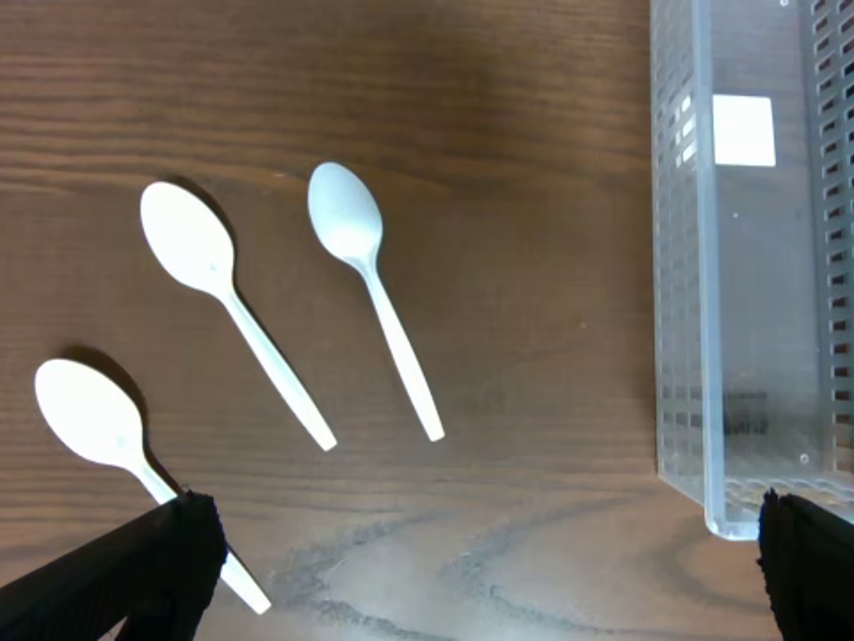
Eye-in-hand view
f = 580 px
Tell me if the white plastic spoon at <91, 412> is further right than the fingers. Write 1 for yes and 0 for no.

0

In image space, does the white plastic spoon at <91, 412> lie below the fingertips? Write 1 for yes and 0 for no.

0.

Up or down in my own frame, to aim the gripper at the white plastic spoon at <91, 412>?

Down.

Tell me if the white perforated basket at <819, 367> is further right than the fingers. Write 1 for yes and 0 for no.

1

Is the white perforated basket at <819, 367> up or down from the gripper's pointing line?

Down.

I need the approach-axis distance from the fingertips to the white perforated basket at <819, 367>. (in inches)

~9.0 in.

